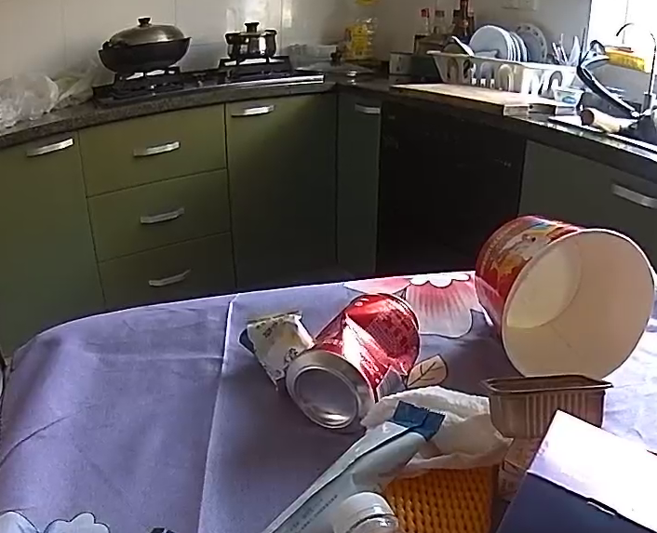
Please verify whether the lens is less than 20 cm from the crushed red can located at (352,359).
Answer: Nope
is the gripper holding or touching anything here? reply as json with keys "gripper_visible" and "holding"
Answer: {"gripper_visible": false, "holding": null}
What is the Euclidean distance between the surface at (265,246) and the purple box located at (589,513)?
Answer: 182.5 cm
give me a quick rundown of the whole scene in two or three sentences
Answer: it's a sunlit kitchen with a cluttered table in front, covered in a purple cloth and holding things like a red can, a tipped paper tub, crumpled tissue and a small tray. behind it are green cabinets under a dark counter, with pans on a gas stove and a white dish rack.
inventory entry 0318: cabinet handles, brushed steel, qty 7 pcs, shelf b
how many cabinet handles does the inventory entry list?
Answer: the entry lists 7 pcs of cabinet handles.
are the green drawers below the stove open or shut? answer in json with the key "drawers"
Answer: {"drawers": "shut"}
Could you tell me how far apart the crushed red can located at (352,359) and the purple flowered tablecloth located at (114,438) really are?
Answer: 18.3 cm
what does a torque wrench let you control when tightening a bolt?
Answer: how much torque you apply
